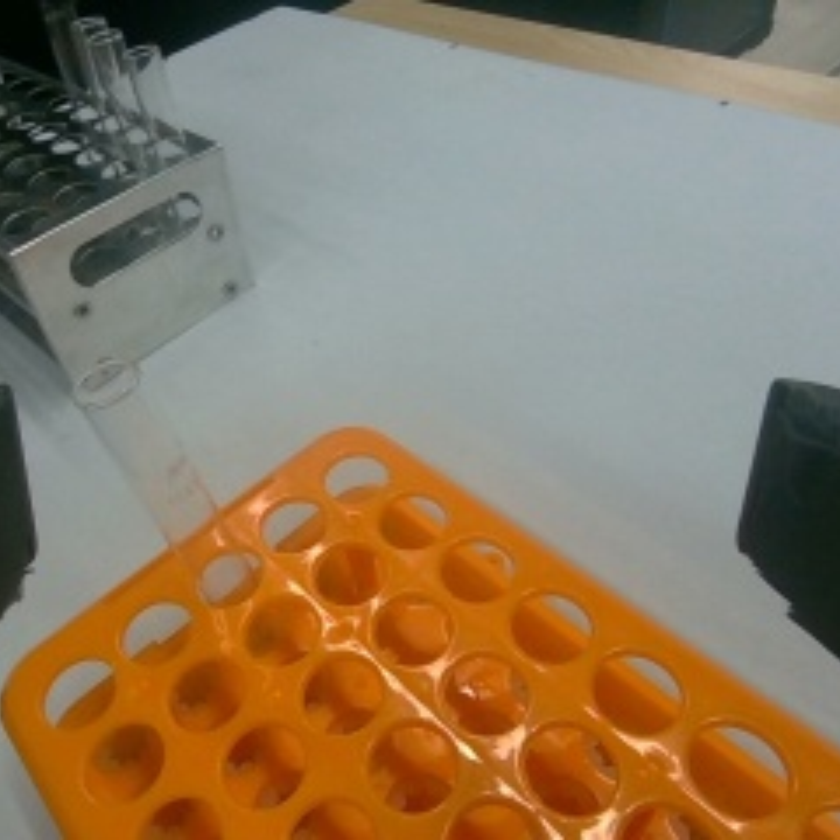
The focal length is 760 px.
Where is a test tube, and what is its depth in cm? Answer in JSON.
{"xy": [145, 446], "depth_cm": 15.7}
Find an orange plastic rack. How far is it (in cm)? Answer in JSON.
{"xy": [362, 673], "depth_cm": 17.4}
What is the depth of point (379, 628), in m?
0.181
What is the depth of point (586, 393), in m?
0.288
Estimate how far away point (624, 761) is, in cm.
15.1
